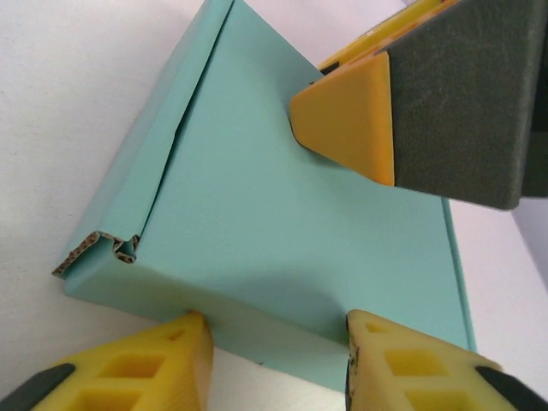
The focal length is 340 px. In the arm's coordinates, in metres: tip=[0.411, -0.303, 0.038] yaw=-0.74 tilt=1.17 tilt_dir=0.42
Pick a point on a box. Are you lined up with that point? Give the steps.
Box: pixel (282, 214)
Spot straight below the gripper: (278, 330)
Gap right in the image ≈ -0.008 m
Gap up in the image ≈ 0.029 m
Image right, in the arm's axes = (cos(yaw), sin(yaw)) = (cos(-0.74), sin(-0.74)) = (0.738, -0.674)
Image up, in the arm's axes = (-sin(yaw), cos(yaw)) = (0.674, 0.738)
Move = gap right · image right + gap up · image up = -0.008 · (0.738, -0.674) + 0.029 · (0.674, 0.738) = (0.014, 0.027) m
Goal = tip + move = (0.411, -0.303) + (0.014, 0.027) = (0.425, -0.276) m
Length of the move = √(0.014² + 0.027²) = 0.030 m
Lined up (within 0.02 m)? 0.030 ≥ 0.02, so no
